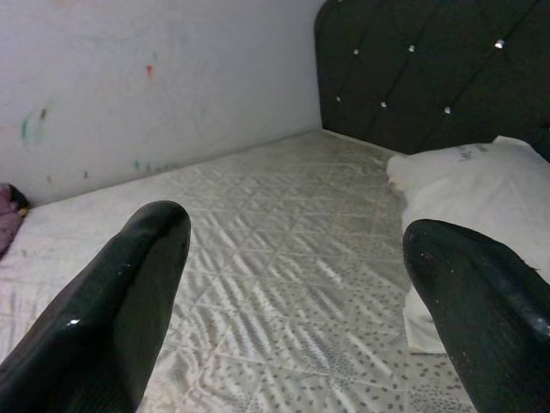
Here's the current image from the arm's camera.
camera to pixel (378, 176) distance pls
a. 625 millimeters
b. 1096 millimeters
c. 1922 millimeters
b
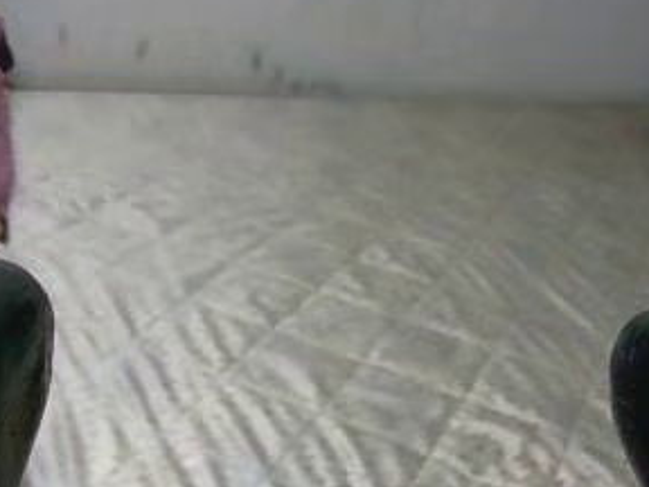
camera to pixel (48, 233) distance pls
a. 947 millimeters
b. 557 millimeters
a
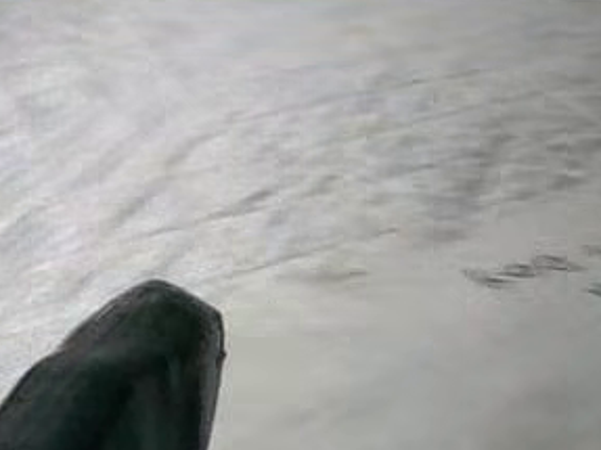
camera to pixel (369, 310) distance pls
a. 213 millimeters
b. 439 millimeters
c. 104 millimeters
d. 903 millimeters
b
